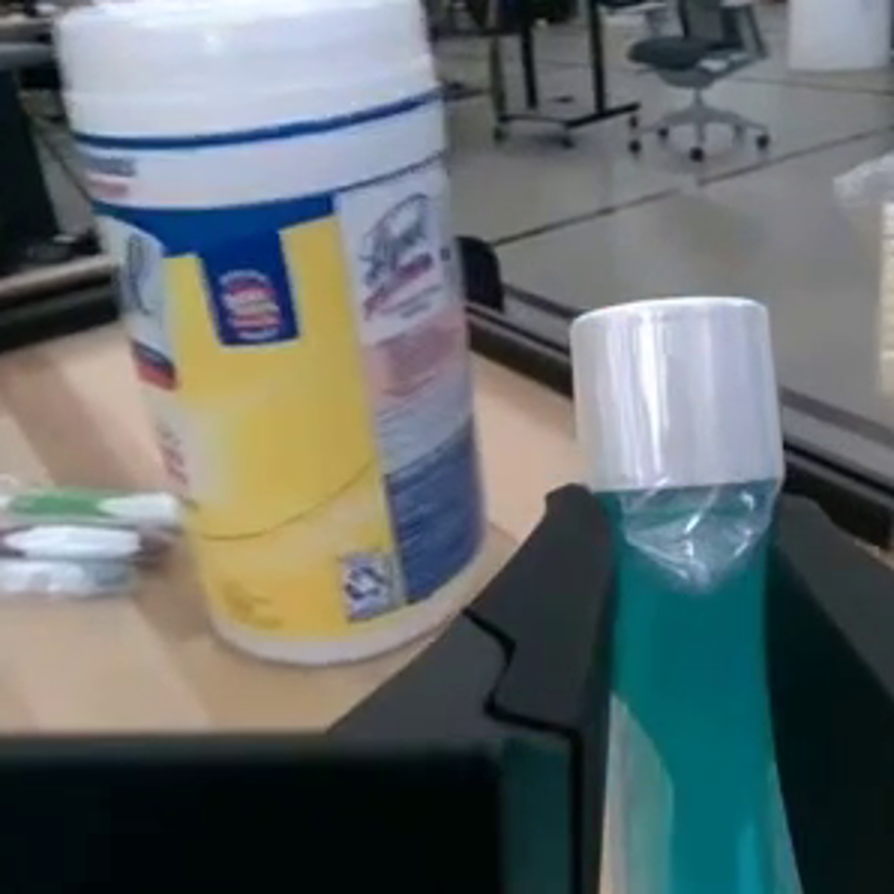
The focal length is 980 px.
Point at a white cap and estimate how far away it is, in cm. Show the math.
Pixel: (673, 376)
Endpoints: (578, 400), (775, 386)
Span in the image = sqrt((775 - 578)**2 + (400 - 386)**2) = 197 px
Real span ~ 2.1 cm
Depth = focal length * real span / span in the image = 980 * 2.1 / 197 = 10.4 cm
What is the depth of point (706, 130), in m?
5.225
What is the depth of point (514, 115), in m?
5.606
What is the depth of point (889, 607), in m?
0.076
